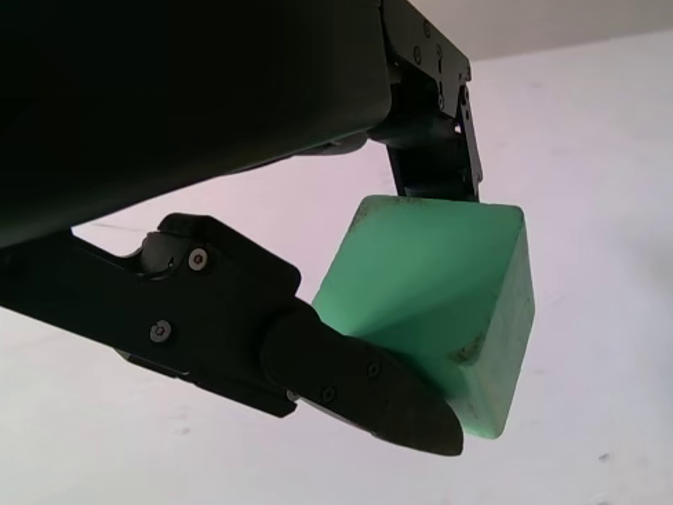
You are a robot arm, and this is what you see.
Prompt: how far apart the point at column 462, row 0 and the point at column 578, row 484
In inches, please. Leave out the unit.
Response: 15.4

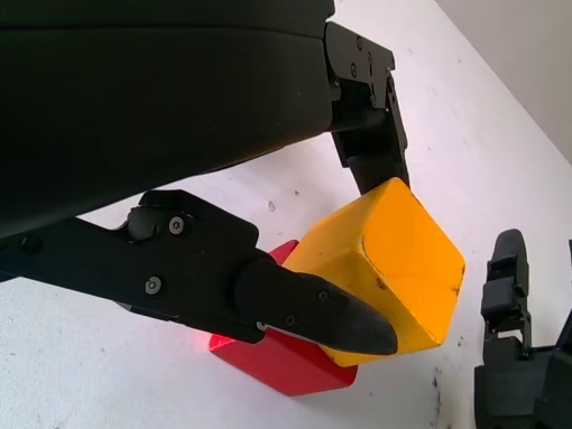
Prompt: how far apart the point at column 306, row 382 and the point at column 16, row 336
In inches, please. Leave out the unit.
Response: 4.4

